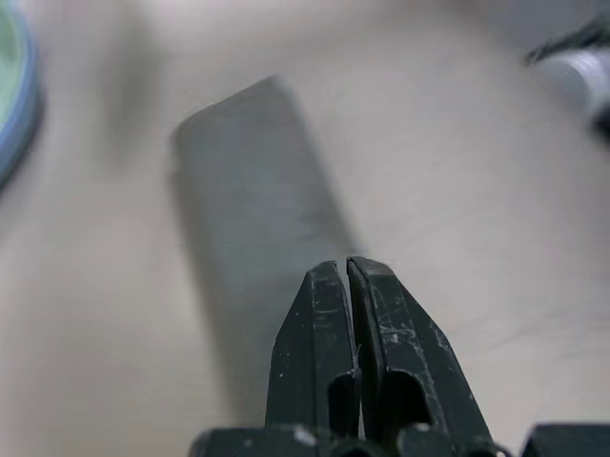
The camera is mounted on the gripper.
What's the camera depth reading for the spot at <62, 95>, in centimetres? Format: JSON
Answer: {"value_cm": 20.4}
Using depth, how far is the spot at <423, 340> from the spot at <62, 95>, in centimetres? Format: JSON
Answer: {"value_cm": 22.8}
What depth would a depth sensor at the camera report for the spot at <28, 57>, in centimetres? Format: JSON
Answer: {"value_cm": 19.4}
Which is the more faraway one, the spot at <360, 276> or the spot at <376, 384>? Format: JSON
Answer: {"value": "spot at <360, 276>"}
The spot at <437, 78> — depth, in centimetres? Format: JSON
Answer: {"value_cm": 18.2}
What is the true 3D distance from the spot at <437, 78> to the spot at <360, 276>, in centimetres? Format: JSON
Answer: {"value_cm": 14.0}
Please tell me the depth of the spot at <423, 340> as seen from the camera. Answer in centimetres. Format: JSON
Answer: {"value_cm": 6.5}
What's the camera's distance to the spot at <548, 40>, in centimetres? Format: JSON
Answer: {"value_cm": 18.0}
